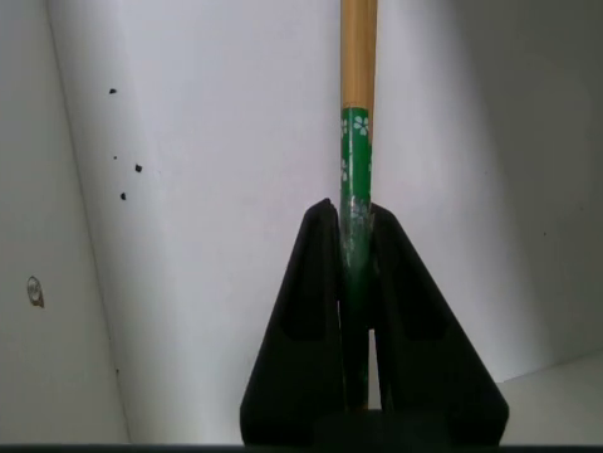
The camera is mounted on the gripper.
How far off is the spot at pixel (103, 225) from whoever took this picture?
7.8 inches.
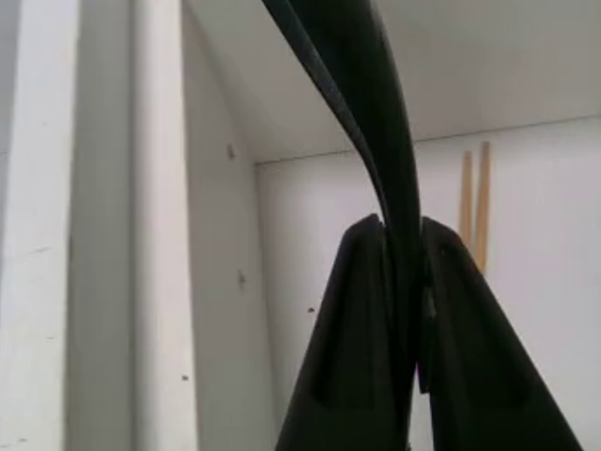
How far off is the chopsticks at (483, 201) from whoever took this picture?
11.8 inches.
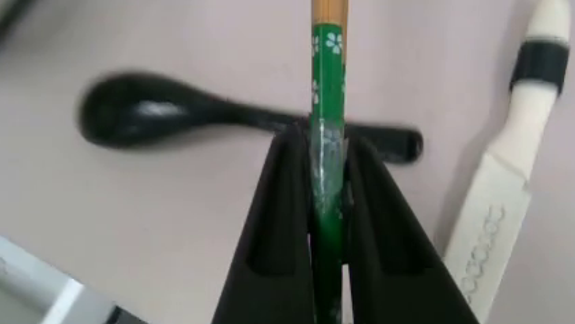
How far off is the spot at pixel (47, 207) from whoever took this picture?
8.4 inches.
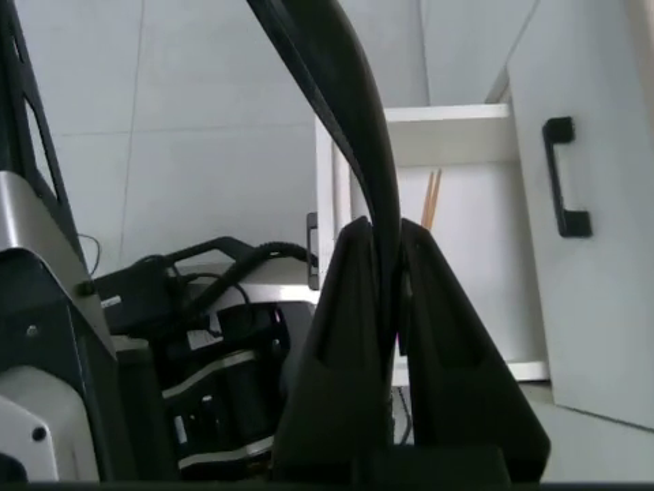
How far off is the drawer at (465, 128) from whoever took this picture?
21.5 inches.
